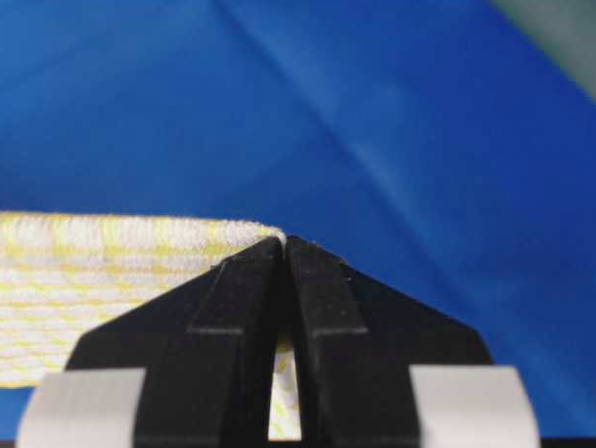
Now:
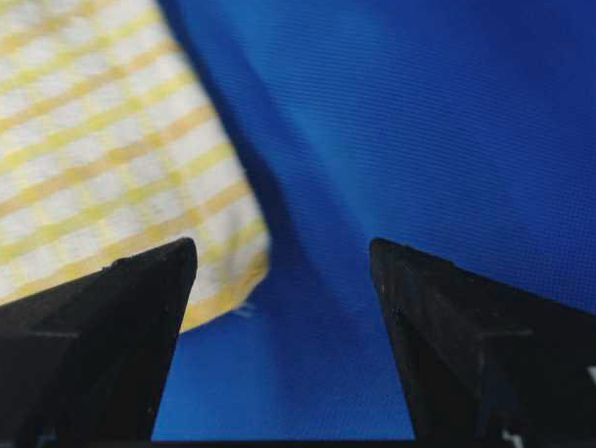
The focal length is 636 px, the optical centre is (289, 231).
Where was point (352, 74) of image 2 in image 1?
[393, 121]
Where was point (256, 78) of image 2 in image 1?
[333, 129]
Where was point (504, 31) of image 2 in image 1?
[489, 87]
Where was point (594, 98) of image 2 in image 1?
[552, 119]
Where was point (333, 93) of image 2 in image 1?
[382, 133]
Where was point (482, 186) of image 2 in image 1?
[483, 177]
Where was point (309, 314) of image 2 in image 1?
[376, 260]
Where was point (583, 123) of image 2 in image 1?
[546, 134]
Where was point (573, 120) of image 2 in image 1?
[539, 133]
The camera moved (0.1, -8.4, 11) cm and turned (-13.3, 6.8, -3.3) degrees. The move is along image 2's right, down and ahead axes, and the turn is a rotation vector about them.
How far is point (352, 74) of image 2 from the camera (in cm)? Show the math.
Same point in image 1: (393, 121)
Lens distortion: small
Corrected for the turn = (393, 121) rotated by (13.3, -6.8, 3.3) degrees = (332, -33)
Disparity in y = -33 − 74 = -107 px
Pixels from centre = -33 − 231 = -264 px
Depth = (focal length × move down − pixels from centre × move ahead) / disparity = (636 × (-8.4) − (-264) × 11) / (-107) = (-5342.4 − (-2904)) / (-107) = -2438.4 / (-107) = 22.8 cm
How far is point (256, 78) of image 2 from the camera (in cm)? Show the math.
Same point in image 1: (333, 129)
Lens distortion: small
Corrected for the turn = (333, 129) rotated by (13.3, -6.8, 3.3) degrees = (268, -30)
Disparity in y = -30 − 78 = -108 px
Pixels from centre = -30 − 231 = -261 px
Depth = (focal length × move down − pixels from centre × move ahead) / disparity = (636 × (-8.4) − (-261) × 11) / (-108) = (-5342.4 − (-2871)) / (-108) = -2471.4 / (-108) = 22.9 cm
